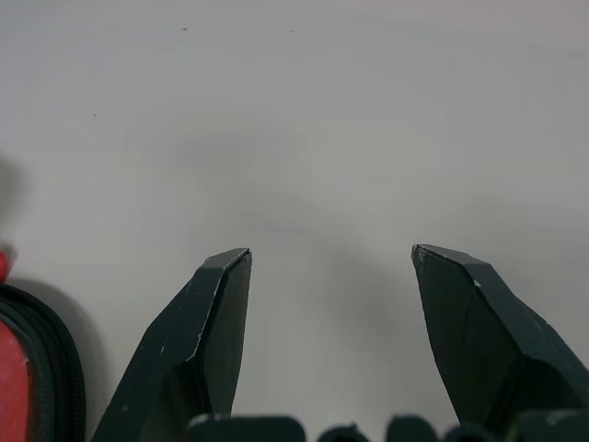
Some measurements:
The estimated depth of the point at column 482, row 397 from the camera is 6.7 cm.
The range from the camera to the point at column 462, row 408 is 7.3 cm.
Looking through the camera, the point at column 440, row 262 is about 8.5 cm away.
In this image, the point at column 23, row 277 is behind the point at column 215, row 288 by roughly 11.1 cm.
The distance between the lens and the point at column 46, row 404 is 13.8 cm.
